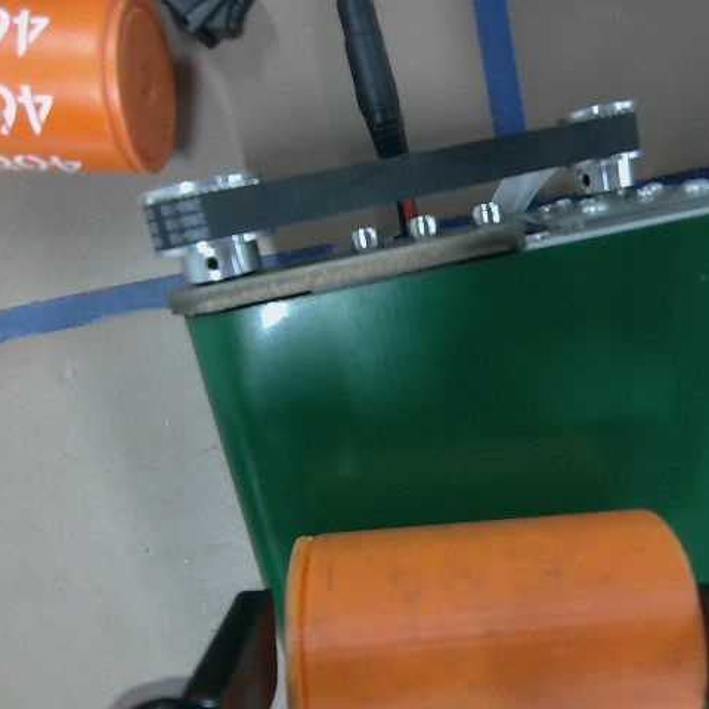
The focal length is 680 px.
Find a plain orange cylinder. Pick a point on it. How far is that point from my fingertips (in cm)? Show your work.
Where the fingertips would meet: at (478, 602), depth ≈ 16.0 cm
Plain orange cylinder: at (573, 609), depth ≈ 13.6 cm
Forward = object depth - fingertip depth = 13.6 - 16.0 = -2.4 cm
Right of the fingertips ≈ 1.7 cm
Down from the fingertips ≈ -0.7 cm
Straight-line distance = √(forward² + right² + down²) = √((-2.4)² + 1.7² + (-0.7)²) = 3.0 cm
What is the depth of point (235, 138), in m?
0.209
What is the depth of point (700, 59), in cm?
21.3
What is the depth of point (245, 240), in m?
0.149
